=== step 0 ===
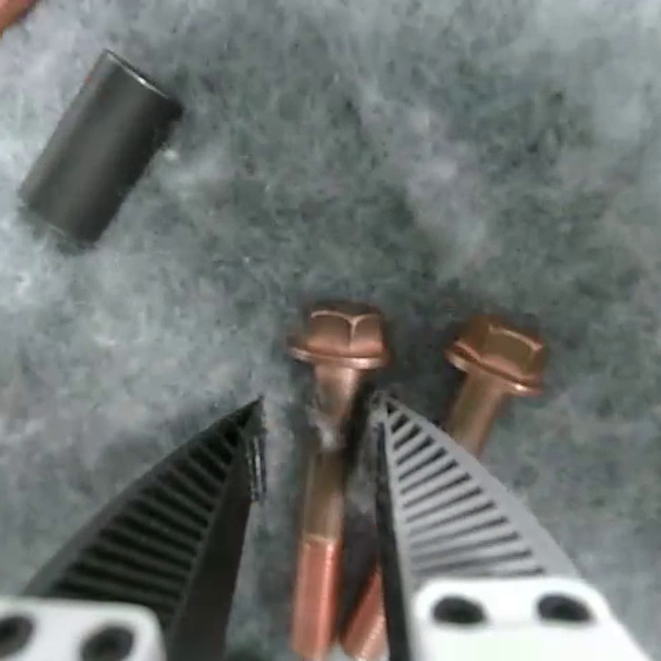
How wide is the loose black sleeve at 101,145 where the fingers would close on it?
The loose black sleeve at 101,145: about 19 mm.

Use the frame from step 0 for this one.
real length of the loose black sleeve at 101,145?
Approximately 34 mm.

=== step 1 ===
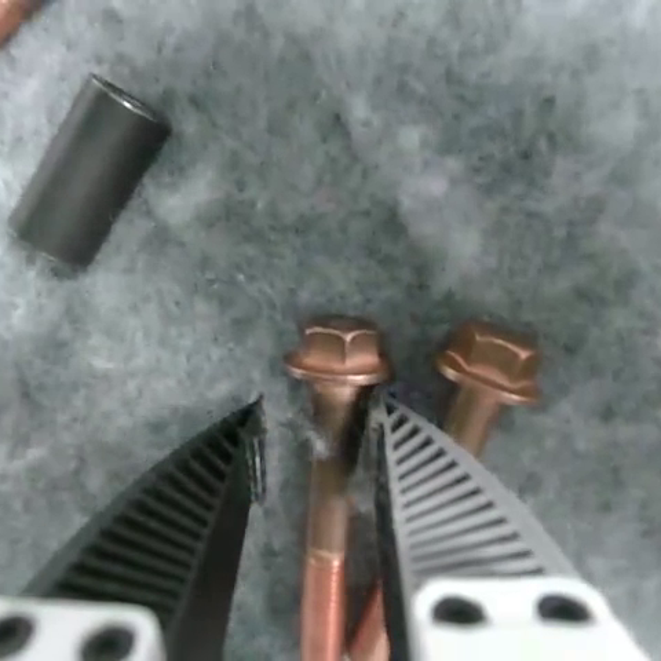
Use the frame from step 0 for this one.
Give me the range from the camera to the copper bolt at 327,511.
Approximately 122 mm.

